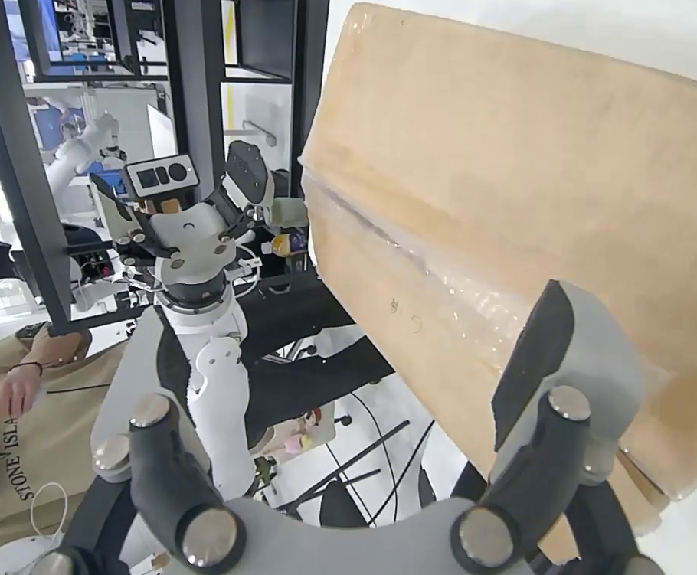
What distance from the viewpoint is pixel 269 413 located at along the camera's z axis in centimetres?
86.9

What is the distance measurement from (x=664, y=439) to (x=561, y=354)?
4.23 inches

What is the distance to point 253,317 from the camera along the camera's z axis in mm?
914

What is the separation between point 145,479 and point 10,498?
0.899 m

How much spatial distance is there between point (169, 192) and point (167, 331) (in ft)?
1.004

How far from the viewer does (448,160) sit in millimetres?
204

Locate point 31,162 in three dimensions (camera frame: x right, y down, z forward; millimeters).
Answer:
(-555, -214, 638)

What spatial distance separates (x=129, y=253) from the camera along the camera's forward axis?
29.2 cm

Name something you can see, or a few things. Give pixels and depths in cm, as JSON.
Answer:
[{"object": "box", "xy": [577, 210], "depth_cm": 15.2}]

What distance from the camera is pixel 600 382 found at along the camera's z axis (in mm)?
76

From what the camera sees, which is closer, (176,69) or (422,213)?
(422,213)

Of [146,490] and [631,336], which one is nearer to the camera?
[146,490]

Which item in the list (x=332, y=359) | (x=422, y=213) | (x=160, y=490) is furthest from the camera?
(x=332, y=359)

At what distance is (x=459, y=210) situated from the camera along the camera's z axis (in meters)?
0.204

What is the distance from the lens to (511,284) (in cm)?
18.6

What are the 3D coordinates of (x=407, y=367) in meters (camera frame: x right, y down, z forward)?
(0.045, 0.064, 0.292)

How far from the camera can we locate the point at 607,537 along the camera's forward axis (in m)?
0.070

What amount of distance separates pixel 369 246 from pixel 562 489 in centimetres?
23.9
